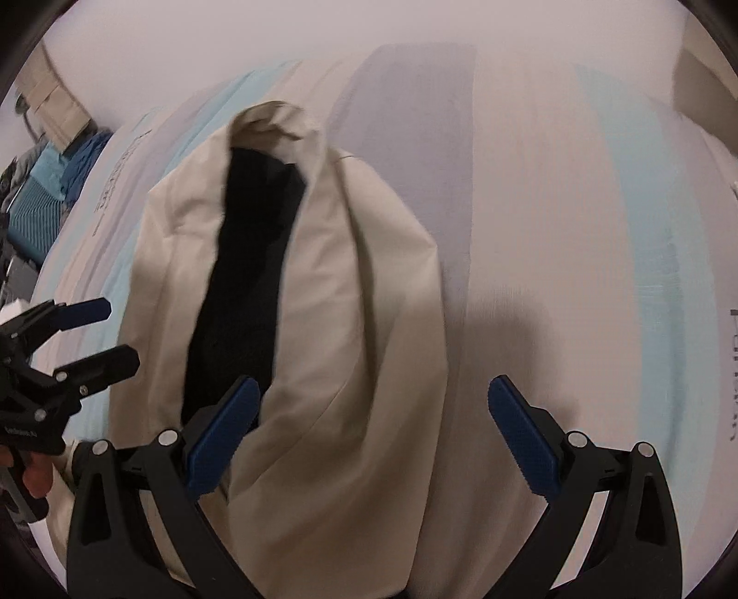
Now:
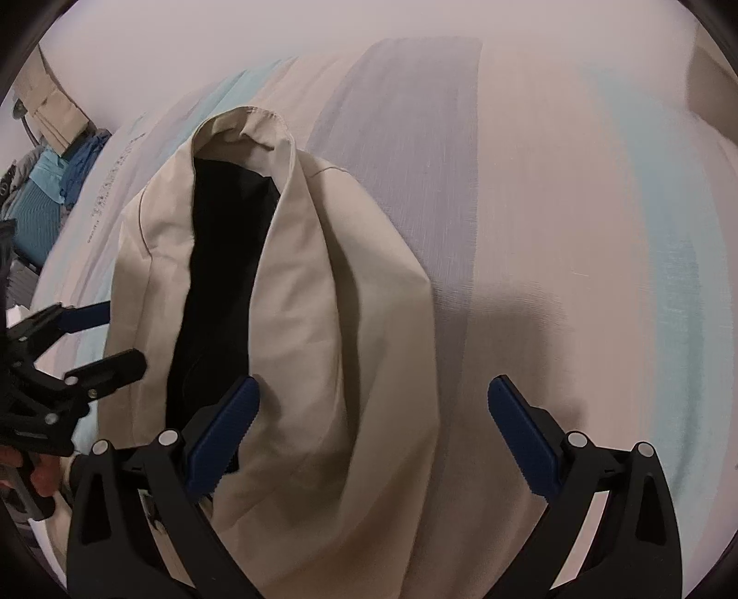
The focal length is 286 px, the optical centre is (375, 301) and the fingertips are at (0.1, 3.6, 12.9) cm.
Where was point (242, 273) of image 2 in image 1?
[266, 250]
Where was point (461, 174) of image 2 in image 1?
[459, 170]
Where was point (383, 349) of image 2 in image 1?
[396, 309]
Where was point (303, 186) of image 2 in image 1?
[329, 169]
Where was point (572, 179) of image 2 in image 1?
[560, 177]
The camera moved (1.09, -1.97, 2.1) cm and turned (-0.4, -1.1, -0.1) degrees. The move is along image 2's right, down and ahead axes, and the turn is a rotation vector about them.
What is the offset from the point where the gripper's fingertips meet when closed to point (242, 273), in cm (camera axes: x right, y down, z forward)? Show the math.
Match in image 1: (266, 250)
Lens distortion: too large to triangulate
Estimated depth ≈ 16.5 cm
Right of the camera ≈ -8.4 cm
Down from the camera ≈ -1.8 cm
From the fingertips = (right, down, depth) - fingertips = (-8.4, -1.8, 16.5) - (0.1, 3.6, 12.9) = (-8.5, -5.4, 3.6) cm
Between the fingers? no
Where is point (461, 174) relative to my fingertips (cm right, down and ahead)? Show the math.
Match in image 1: (459, 170)
Lens distortion: too large to triangulate
Estimated depth ≈ 18.5 cm
Right of the camera ≈ 6.2 cm
Down from the camera ≈ -9.2 cm
From the fingertips = (right, down, depth) - fingertips = (6.2, -9.2, 18.5) - (0.1, 3.6, 12.9) = (6.1, -12.8, 5.6) cm
Between the fingers? no
